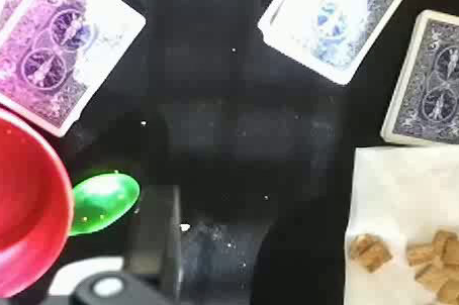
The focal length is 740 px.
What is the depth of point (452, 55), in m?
0.492
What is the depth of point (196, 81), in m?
0.459
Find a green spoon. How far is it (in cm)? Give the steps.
Pixel: (104, 194)
Endpoints: (95, 176), (108, 225)
Size in pixels = √((108 − 95)² + (225 − 176)²) = 51 px
True size ≈ 3.3 cm
Distance = focal length × true size / size in pixels = 740 × 3.3 / 51 = 47.9 cm
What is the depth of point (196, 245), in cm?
49.3
